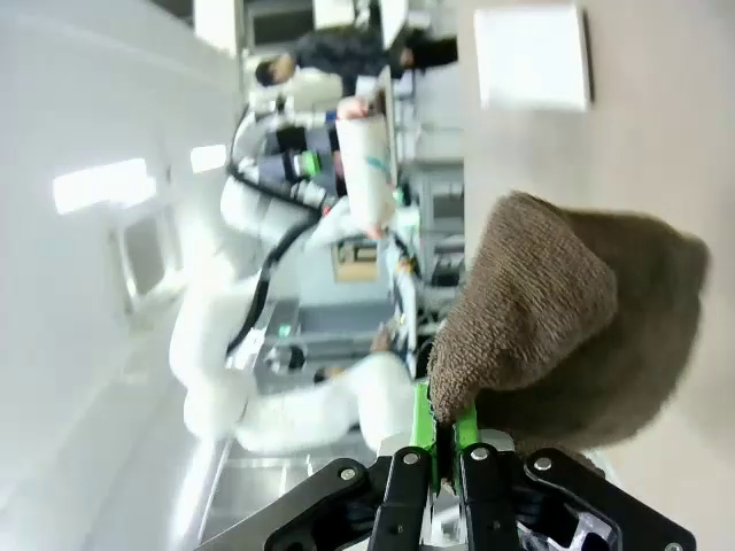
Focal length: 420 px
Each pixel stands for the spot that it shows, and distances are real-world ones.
dist point column 102, row 149 to point column 69, row 98 ... 45 cm.
dist point column 582, row 386 to point column 170, row 257 ... 344 cm.
dist point column 246, row 479 to point column 75, row 217 ... 249 cm.
foreground pick, point column 102, row 149 vs point column 170, row 257 ... Point column 102, row 149.
viewer distance to point column 246, row 479 ... 324 cm.
point column 582, row 386 camera distance ... 14 cm.
